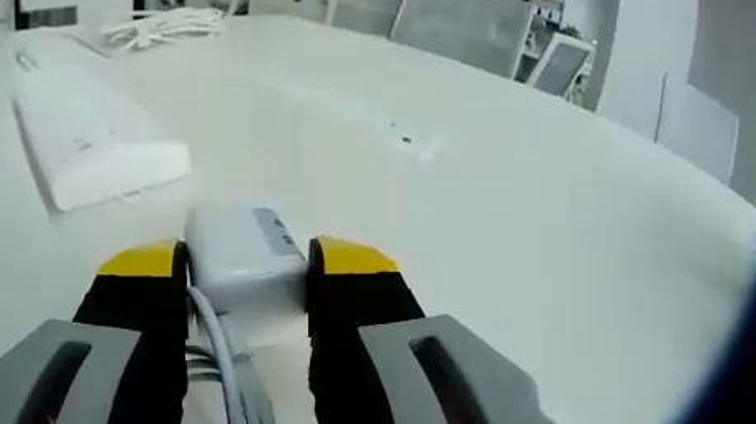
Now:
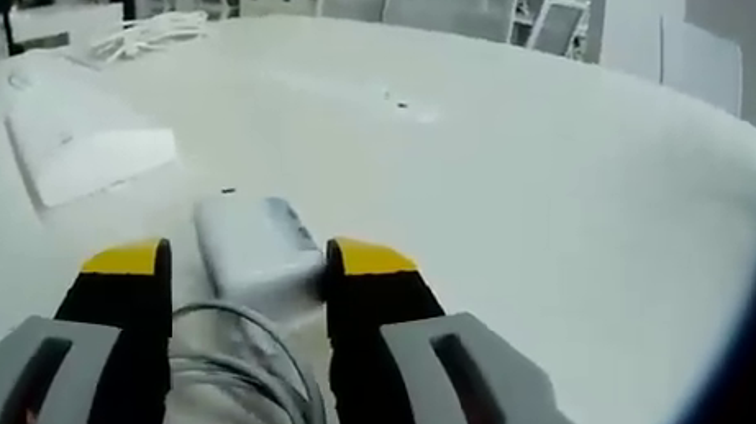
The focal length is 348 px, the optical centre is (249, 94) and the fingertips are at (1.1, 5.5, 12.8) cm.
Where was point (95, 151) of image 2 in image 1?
[114, 162]
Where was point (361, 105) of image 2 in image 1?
[365, 129]
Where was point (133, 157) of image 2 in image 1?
[149, 170]
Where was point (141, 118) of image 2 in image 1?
[156, 126]
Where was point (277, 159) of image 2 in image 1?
[283, 180]
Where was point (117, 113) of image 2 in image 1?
[131, 117]
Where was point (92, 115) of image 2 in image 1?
[106, 115]
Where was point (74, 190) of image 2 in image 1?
[88, 196]
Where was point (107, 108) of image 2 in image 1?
[121, 110]
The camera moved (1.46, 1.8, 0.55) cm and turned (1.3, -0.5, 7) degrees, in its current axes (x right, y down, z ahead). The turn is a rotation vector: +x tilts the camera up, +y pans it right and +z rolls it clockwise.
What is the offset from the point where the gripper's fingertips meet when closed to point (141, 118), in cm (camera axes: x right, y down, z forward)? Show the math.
Match in image 1: (156, 126)
Lens distortion: small
Corrected for the turn = (156, 126) rotated by (-1.3, 0.5, -7) degrees = (164, 145)
Shift in y = 145 − 118 = 27 px
Pixels from centre = 145 − 94 = 51 px
Depth = (focal length × move down − pixels from centre × move ahead) ÷ shift = (348 × 1.8 − 51 × 0.55) ÷ 27 = (626.4 − 28.05) ÷ 27 = 598.35 ÷ 27 = 22.2 cm
Right of the camera ≈ -7.1 cm
Down from the camera ≈ 1.6 cm
From the fingertips = (right, down, depth) − fingertips = (-7.1, 1.6, 22.2) − (1.1, 5.5, 12.8) = (-8.2, -3.9, 9.4) cm
Between the fingers? no
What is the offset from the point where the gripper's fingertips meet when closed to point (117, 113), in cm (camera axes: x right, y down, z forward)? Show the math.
Match in image 1: (131, 117)
Lens distortion: small
Corrected for the turn = (131, 117) rotated by (-1.3, 0.5, -7) degrees = (138, 139)
Shift in y = 139 − 113 = 26 px
Pixels from centre = 139 − 94 = 45 px
Depth = (focal length × move down − pixels from centre × move ahead) ÷ shift = (348 × 1.8 − 45 × 0.55) ÷ 26 = (626.4 − 24.75) ÷ 26 = 601.65 ÷ 26 = 23.1 cm
Right of the camera ≈ -9.2 cm
Down from the camera ≈ 1.4 cm
From the fingertips = (right, down, depth) − fingertips = (-9.2, 1.4, 23.1) − (1.1, 5.5, 12.8) = (-10.3, -4.1, 10.3) cm
Between the fingers? no
